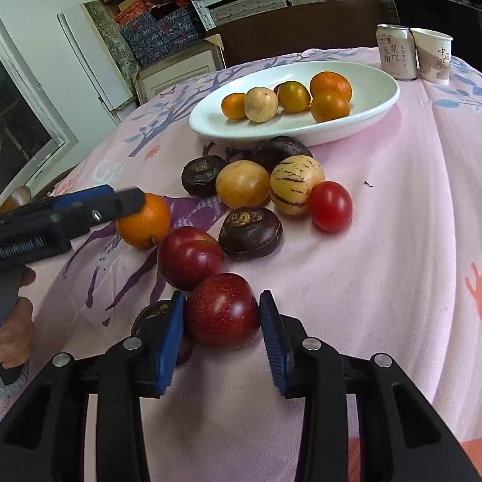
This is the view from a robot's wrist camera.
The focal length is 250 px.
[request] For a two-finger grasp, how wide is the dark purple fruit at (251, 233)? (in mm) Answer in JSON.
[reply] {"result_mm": 39}
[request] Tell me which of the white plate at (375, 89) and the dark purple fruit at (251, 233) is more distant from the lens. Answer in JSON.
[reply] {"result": "white plate"}
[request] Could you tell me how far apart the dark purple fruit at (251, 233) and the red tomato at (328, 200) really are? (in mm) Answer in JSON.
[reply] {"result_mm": 50}
